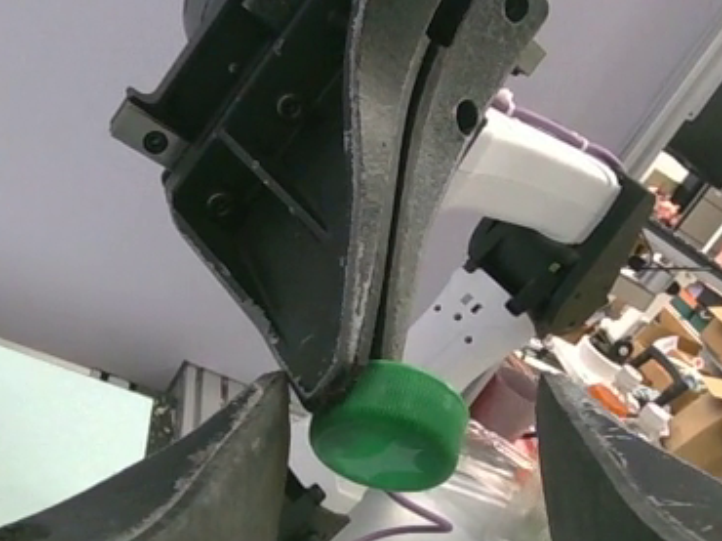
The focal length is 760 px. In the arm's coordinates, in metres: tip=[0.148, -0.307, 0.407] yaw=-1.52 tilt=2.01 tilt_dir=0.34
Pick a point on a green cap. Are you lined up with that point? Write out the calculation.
Green cap: at (391, 436)
Spot straight below the gripper: below the image
Error right in the image ≈ -0.003 m
Error up in the image ≈ -0.015 m (measured in the arm's xy plane; from this camera angle, the point appears above the landing spot)
Image right, in the arm's axes = (cos(yaw), sin(yaw)) = (cos(-1.52), sin(-1.52)) = (0.051, -0.999)
Image up, in the arm's axes = (-sin(yaw), cos(yaw)) = (0.999, 0.051)
Move = error right · image right + error up · image up = -0.003 · (0.051, -0.999) + (-0.015) · (0.999, 0.051) = (-0.015, 0.002) m
Target = tip + move = (0.148, -0.307) + (-0.015, 0.002) = (0.133, -0.305) m
Distance to move = √((-0.015)² + 0.002²) = 0.015 m
Lined up (within 0.02 m)? 0.015 < 0.02, so yes
